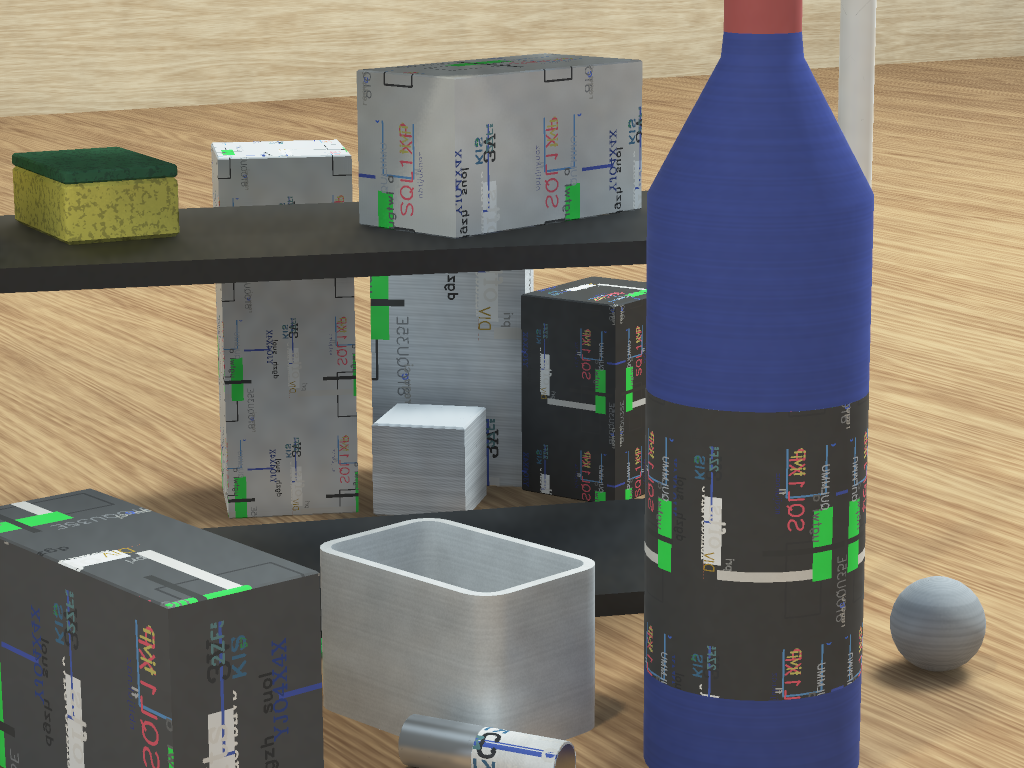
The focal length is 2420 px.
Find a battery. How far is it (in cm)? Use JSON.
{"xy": [477, 746], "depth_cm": 95.9}
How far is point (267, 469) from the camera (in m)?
1.35
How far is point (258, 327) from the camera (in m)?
1.33
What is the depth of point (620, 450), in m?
1.37
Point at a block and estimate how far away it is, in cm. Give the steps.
Position in the image: (429, 459)
Edge pixels: (372, 459), (485, 457)
Span in the image = √((485 - 372)² + (459 - 457)²) = 113 px
True span ≈ 6.7 cm
Distance = focal length · true span / span in the image = 2420 · 6.7 / 113 = 143.5 cm
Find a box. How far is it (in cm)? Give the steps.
Position in the image: (498, 143)
Edge pixels: (358, 158), (641, 133)
Span in the image = √((641 - 358)² + (158 - 133)²) = 284 px
True span ≈ 14.9 cm
Distance = focal length · true span / span in the image = 2420 · 14.9 / 284 = 127.0 cm
